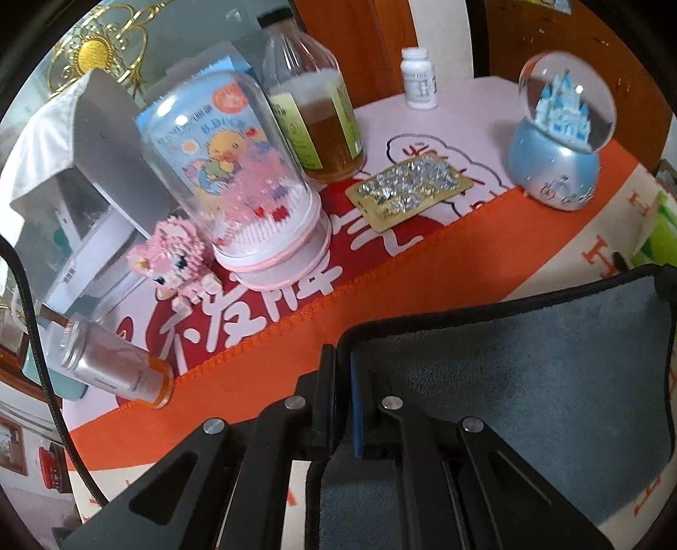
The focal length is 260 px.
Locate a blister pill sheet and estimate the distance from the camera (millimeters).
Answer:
(408, 190), 232 millimeters

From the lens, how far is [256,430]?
0.204 ft

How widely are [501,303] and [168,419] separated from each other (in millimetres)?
292

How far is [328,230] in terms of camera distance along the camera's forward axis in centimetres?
22.6

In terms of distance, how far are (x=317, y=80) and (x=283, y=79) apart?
30 millimetres

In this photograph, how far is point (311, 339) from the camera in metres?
0.190

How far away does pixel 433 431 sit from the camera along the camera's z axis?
66 millimetres

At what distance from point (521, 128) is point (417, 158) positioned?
0.398 ft

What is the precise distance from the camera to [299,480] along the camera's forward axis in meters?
0.139

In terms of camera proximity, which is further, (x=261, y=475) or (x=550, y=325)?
(x=550, y=325)

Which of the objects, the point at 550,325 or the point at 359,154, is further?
the point at 359,154

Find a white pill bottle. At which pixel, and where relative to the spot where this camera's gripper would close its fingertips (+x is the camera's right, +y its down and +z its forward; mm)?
(418, 78), offset (117, -333, 140)

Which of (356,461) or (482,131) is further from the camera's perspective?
(482,131)

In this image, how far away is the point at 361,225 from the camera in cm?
23.1

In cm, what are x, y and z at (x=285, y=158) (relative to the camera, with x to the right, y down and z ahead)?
(-4.2, -10.5, 19.3)

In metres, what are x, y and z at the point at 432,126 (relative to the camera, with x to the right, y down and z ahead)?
(0.130, -0.218, 0.290)

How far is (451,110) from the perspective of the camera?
12.08 inches

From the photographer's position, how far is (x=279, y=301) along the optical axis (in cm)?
21.4

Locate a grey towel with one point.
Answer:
(528, 372)

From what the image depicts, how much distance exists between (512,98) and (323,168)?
0.410m
